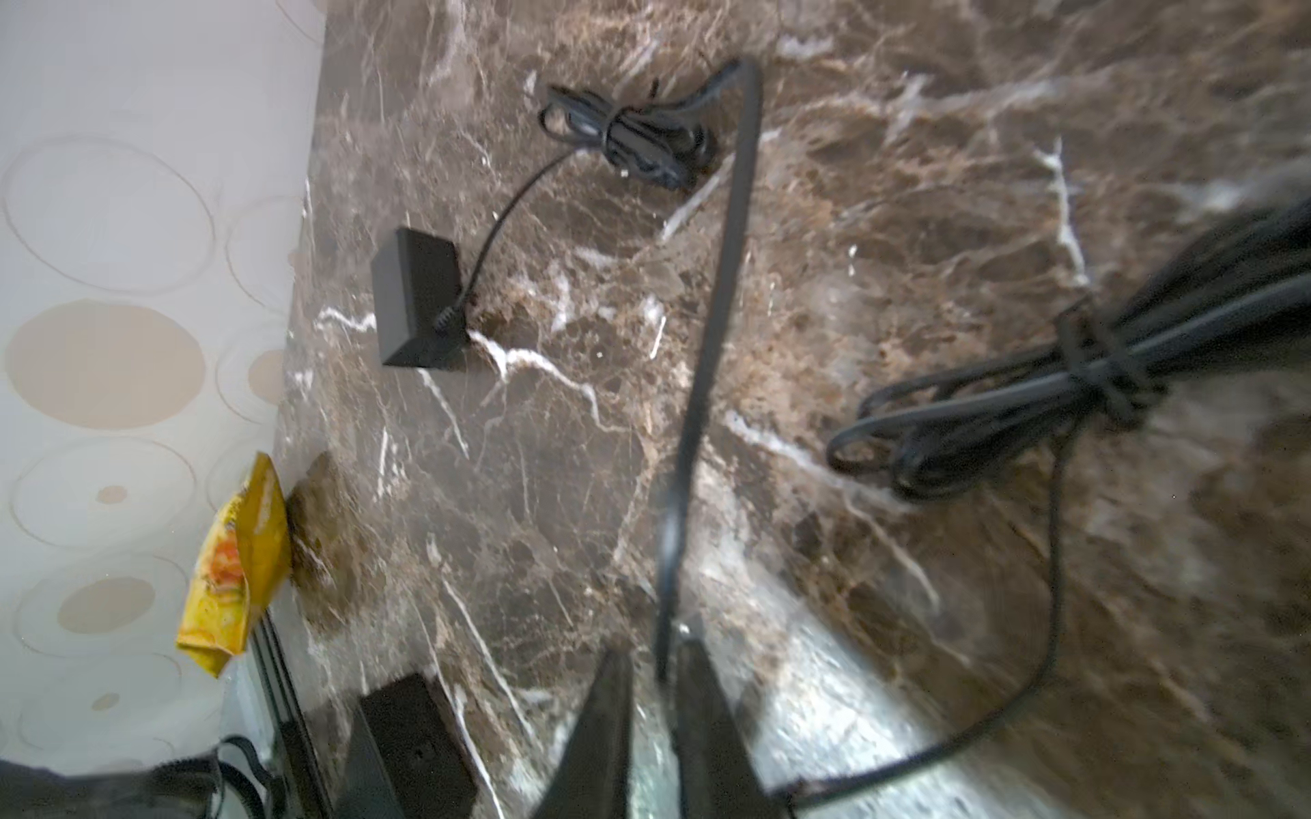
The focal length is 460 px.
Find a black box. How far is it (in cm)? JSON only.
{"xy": [416, 265], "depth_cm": 18.4}
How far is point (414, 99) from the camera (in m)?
0.247
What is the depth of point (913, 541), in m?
0.096
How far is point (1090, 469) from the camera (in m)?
0.079
